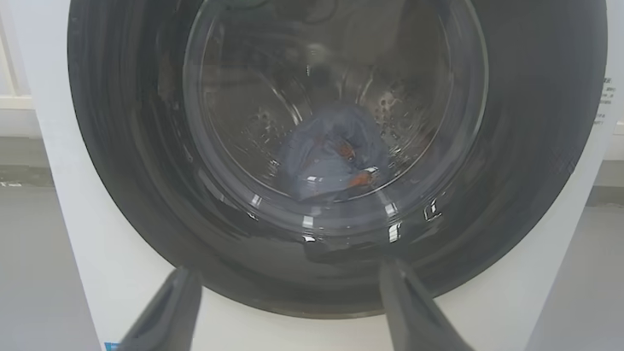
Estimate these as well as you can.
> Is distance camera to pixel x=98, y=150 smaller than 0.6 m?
yes
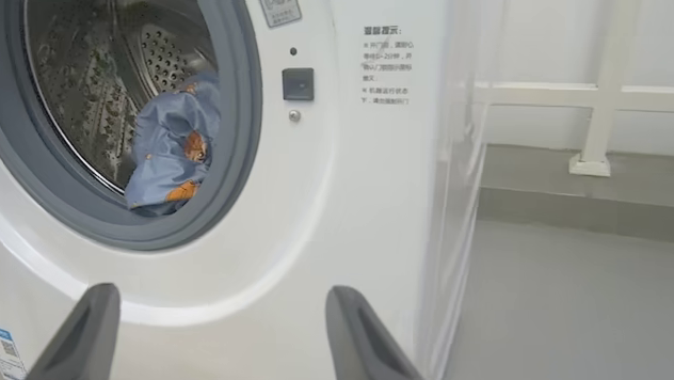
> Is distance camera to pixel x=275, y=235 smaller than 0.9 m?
yes
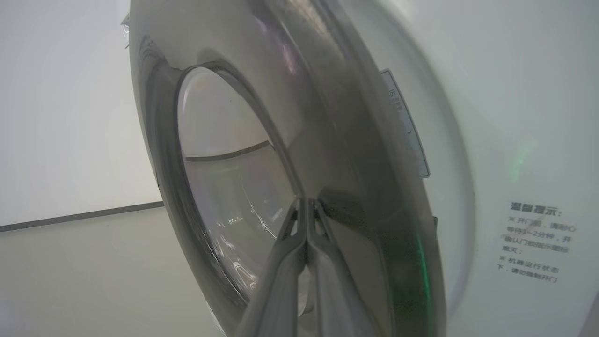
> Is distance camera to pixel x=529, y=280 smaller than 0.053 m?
no
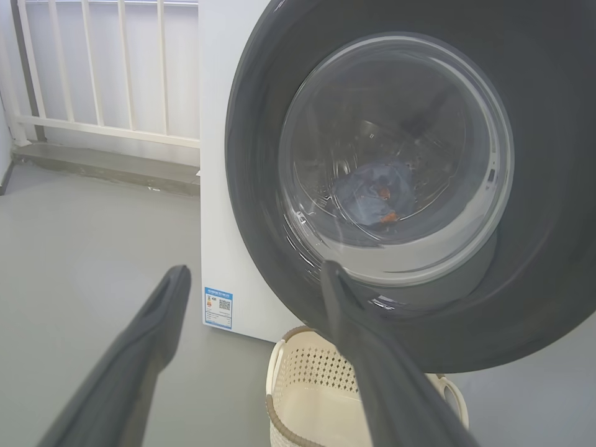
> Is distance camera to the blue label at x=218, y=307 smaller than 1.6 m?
yes
